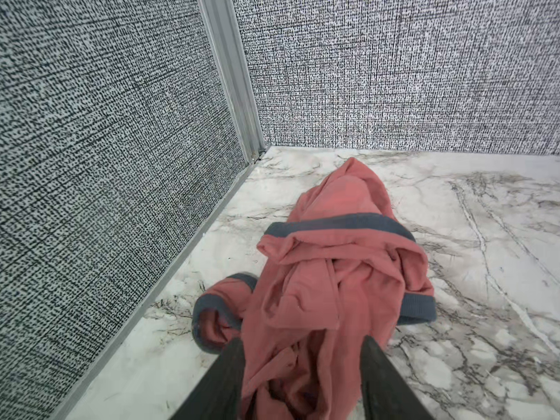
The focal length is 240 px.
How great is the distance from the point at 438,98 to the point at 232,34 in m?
0.377

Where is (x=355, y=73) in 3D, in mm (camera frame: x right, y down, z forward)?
(134, -224, 408)

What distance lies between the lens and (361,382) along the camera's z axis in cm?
8.4

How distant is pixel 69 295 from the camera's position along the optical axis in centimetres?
27.4

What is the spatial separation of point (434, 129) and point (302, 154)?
0.793 ft

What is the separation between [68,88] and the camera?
264 mm

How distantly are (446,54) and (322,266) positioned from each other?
1.253ft

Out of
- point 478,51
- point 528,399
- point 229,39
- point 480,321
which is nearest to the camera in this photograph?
point 528,399

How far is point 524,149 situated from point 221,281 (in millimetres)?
516

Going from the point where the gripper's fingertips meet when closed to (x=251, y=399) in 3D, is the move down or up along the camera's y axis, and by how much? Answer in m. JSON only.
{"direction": "down", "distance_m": 0.070}

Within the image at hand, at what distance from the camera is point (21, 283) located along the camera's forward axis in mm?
241

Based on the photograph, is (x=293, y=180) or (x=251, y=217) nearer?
(x=251, y=217)

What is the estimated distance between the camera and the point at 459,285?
221 mm

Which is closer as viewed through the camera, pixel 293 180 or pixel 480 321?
pixel 480 321

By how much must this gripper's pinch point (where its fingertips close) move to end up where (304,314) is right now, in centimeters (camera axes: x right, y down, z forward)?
(1.0, 1.3, 6.2)

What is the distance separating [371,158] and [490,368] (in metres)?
0.311

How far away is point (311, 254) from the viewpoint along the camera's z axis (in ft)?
0.643

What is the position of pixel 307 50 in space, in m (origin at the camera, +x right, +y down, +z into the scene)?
(0.050, -0.263, 0.418)

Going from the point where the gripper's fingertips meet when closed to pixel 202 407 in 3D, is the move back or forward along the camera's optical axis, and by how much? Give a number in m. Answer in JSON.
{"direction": "back", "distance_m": 0.031}

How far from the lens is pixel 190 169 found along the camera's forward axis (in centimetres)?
41.4

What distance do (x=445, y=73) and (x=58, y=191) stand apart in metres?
0.534

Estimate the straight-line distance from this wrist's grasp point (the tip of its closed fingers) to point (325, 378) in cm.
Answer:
8.8

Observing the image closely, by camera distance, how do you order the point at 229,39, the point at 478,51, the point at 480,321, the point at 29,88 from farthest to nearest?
the point at 229,39 > the point at 478,51 > the point at 29,88 > the point at 480,321

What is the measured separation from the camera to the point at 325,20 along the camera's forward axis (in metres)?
0.383

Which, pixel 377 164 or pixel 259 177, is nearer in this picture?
pixel 377 164

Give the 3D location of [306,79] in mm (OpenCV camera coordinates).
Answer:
(52, -229, 445)

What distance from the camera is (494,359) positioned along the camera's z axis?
17.3 cm
